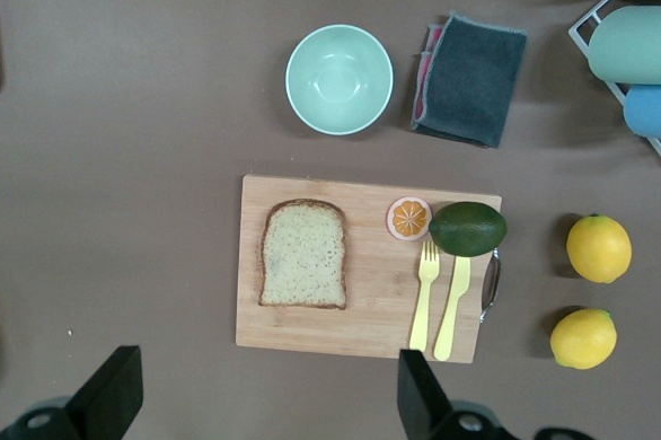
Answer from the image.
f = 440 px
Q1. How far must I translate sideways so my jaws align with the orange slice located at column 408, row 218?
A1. 15.0 cm to the right

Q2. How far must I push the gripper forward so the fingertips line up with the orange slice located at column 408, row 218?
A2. 39.4 cm

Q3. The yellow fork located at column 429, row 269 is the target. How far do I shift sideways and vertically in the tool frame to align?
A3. 17.8 cm to the right and 7.6 cm down

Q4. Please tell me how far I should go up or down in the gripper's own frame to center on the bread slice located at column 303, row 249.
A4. 5.3 cm down

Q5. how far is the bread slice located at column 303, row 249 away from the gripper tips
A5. 41.0 cm

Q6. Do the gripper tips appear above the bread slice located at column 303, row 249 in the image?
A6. no

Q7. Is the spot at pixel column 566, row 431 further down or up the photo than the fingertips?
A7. down

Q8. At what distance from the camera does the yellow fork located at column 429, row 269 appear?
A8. 56.6 cm

